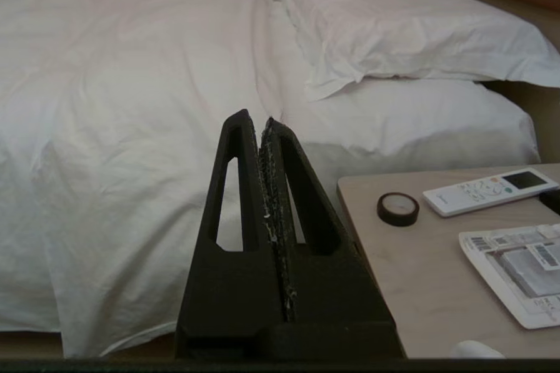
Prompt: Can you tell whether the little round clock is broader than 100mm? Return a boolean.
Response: false

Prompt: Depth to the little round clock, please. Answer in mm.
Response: About 569mm from the camera.

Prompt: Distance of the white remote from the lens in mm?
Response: 595mm, roughly.

